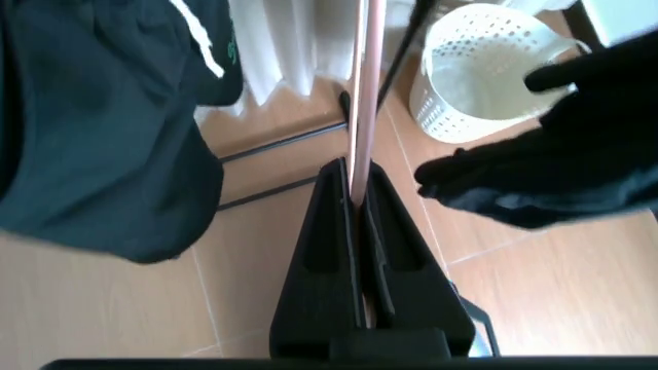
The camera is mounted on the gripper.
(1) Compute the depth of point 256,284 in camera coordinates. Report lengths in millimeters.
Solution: 1181
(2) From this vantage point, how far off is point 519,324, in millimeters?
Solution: 1178
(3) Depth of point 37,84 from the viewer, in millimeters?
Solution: 189
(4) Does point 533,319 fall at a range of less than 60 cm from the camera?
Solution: No
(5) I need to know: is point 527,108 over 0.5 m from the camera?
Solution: Yes
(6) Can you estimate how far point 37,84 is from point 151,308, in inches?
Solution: 45.9
